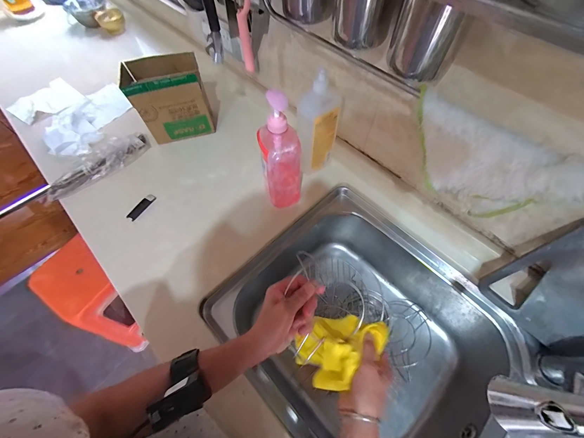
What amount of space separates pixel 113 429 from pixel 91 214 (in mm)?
509

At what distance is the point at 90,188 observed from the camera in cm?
64.5

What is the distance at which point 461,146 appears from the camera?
1.036 feet

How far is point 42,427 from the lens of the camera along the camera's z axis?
0.222 m

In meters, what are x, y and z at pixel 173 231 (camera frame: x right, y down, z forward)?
(-0.273, 0.028, 0.593)

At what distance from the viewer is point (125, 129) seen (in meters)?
0.804

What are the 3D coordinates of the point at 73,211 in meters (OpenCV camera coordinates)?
(-0.537, -0.019, 0.635)

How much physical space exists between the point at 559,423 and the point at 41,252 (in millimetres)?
1797

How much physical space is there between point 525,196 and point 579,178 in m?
0.043

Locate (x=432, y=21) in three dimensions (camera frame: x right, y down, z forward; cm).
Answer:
(15.9, -22.4, 29.4)

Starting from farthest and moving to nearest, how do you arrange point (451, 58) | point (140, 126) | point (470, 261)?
point (140, 126) > point (470, 261) > point (451, 58)

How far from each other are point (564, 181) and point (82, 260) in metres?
1.267

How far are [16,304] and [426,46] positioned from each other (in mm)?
1849

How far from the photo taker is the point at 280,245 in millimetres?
603

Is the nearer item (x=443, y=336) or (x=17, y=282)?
(x=443, y=336)

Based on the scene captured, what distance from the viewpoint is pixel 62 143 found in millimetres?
677

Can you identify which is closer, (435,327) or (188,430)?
(188,430)

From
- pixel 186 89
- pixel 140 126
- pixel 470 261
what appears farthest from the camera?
pixel 140 126

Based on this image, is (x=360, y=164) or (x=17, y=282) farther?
(x=17, y=282)

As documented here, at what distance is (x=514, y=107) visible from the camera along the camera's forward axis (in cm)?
35.1

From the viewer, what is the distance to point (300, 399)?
638 mm

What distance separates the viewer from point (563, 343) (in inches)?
17.77

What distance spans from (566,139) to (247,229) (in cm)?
53.3
